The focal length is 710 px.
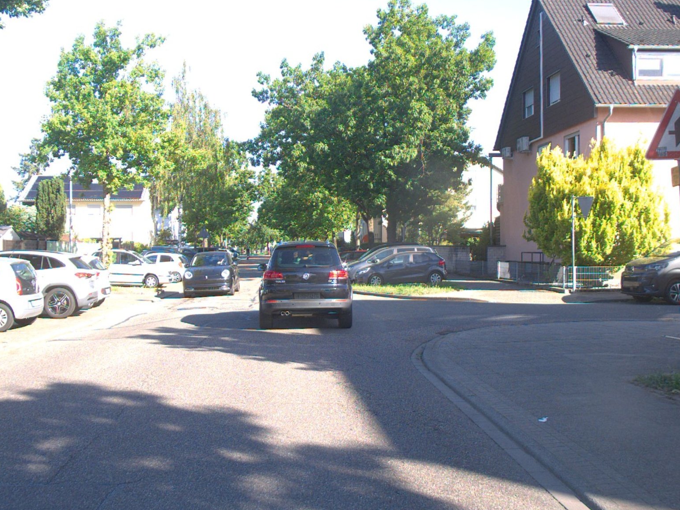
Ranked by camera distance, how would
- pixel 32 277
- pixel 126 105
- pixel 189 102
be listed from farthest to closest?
pixel 189 102 → pixel 126 105 → pixel 32 277

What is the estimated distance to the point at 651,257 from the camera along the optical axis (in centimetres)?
2054

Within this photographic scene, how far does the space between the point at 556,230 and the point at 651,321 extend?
10.0 meters

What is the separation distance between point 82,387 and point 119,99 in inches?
835

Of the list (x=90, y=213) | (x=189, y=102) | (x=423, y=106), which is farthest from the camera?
(x=90, y=213)

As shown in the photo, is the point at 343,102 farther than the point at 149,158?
Yes

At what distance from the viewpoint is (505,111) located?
38361mm

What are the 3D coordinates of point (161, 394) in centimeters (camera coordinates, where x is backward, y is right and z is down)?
(-752, -189, 141)

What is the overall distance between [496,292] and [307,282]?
1257 centimetres

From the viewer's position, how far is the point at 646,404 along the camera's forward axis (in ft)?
22.7

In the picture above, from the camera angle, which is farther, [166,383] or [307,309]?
[307,309]

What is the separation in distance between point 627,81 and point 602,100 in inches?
73.6

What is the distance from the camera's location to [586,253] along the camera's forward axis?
23.6 meters

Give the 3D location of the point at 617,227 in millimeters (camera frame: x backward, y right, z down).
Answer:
(-23851, 9146, -858)

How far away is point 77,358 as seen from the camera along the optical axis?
409 inches

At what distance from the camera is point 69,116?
26853 mm

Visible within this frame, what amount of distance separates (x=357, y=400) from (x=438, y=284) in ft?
70.7

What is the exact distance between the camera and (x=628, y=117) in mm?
28717

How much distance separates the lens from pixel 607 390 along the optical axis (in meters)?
7.62

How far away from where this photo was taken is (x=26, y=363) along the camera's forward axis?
9.97 m

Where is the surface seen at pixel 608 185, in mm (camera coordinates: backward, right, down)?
(-23470, 8690, -2139)

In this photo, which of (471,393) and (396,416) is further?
(471,393)

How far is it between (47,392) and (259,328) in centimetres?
621
